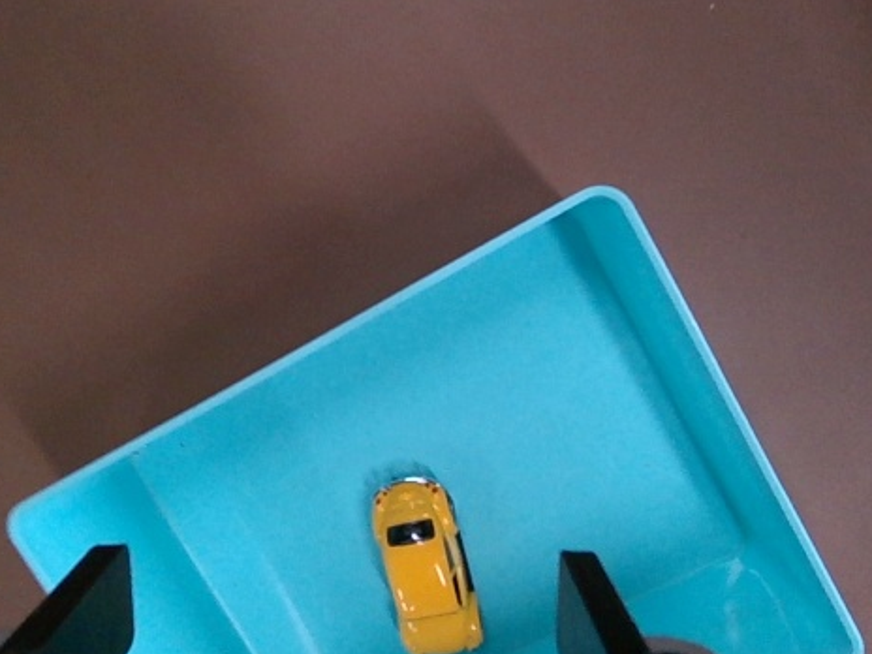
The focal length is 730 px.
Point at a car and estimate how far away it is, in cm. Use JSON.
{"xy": [425, 568], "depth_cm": 39.9}
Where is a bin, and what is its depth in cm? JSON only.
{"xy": [566, 374], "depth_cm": 40.8}
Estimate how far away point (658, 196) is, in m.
0.390
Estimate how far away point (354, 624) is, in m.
0.444
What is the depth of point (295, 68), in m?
0.396
